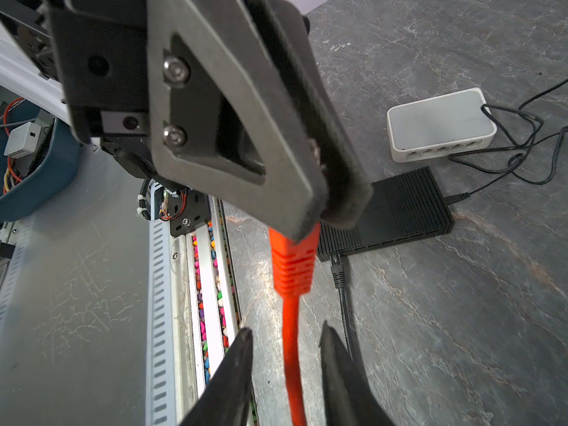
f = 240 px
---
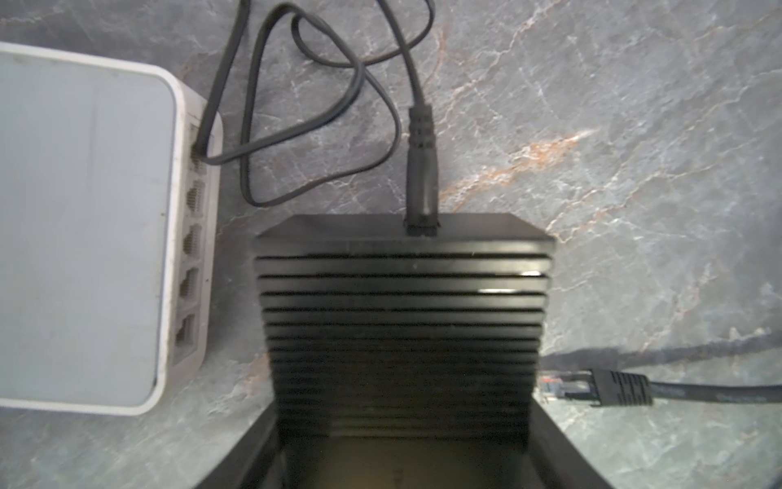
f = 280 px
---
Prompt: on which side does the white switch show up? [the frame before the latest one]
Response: right

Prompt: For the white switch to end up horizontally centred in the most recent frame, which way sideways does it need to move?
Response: right

